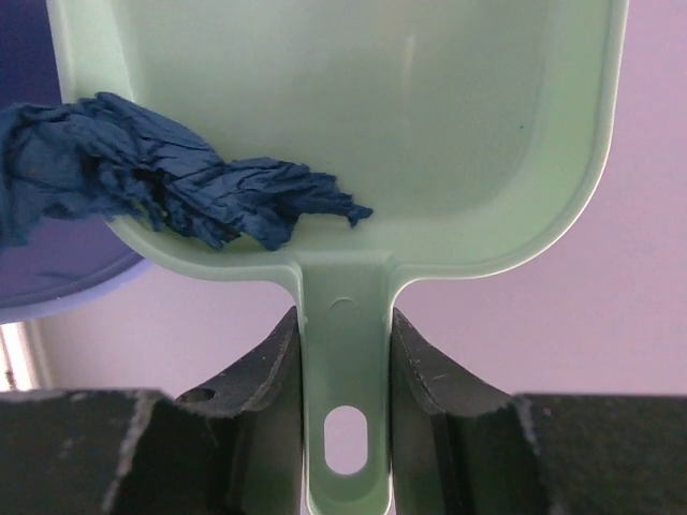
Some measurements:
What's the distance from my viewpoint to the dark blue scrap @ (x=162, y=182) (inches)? about 4.6in
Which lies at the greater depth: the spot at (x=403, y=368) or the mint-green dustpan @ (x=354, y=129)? the mint-green dustpan @ (x=354, y=129)
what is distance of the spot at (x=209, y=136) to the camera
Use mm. about 130mm
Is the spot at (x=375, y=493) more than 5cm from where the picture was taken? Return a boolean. true
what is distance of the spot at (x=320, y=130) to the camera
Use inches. about 5.2in
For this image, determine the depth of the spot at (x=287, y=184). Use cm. about 13.0cm
